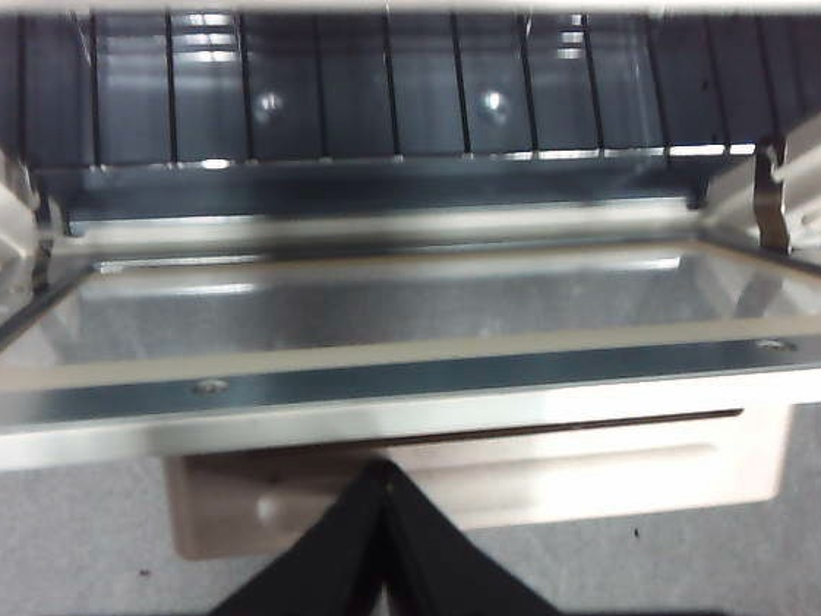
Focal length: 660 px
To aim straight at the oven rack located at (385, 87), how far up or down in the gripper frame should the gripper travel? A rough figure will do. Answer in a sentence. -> It's 0.08 metres up.
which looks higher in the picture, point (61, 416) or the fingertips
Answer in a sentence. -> Point (61, 416) is higher in the picture.
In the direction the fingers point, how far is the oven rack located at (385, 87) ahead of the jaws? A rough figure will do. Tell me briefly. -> 0.18 metres forward.
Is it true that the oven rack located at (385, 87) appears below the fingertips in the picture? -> No.
